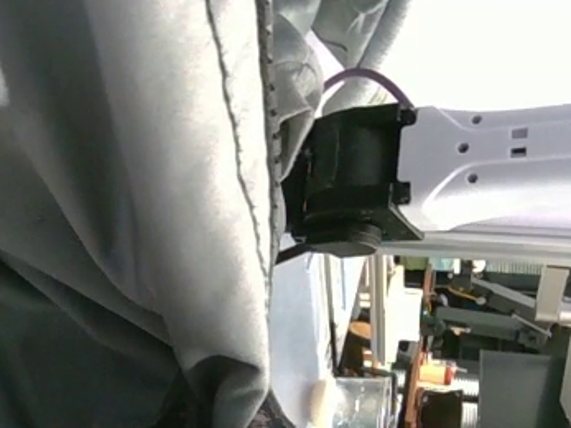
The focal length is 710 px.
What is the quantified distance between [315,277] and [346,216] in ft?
1.558

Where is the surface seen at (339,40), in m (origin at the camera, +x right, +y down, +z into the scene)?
(0.045, -0.148, 0.636)

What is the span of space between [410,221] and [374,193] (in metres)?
0.028

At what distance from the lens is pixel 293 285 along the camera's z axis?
79.0 centimetres

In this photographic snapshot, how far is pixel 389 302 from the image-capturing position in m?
1.486

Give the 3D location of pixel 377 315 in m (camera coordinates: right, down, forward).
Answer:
(0.186, 0.211, 1.470)

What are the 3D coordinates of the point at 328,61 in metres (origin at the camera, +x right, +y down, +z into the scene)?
(0.037, -0.138, 0.673)

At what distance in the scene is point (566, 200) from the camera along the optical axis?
388 millimetres

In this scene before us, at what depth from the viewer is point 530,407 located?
13.514ft

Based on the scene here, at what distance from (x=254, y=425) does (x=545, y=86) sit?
2.355ft

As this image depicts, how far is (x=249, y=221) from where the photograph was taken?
0.093 m

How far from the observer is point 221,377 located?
0.335 ft

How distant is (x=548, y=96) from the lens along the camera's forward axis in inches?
29.74

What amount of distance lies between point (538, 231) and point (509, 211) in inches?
16.41

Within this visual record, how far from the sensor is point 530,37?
718 mm

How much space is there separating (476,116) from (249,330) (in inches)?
13.42

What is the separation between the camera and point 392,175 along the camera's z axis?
0.425 meters
